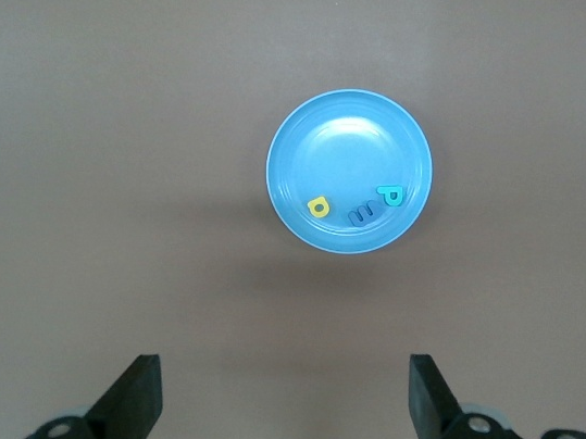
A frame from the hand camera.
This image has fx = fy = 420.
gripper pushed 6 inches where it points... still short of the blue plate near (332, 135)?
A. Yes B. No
A. Yes
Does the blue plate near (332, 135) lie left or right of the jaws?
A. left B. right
B. right
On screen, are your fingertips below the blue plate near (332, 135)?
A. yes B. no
A. yes
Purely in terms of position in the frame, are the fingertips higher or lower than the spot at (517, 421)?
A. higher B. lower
A. higher
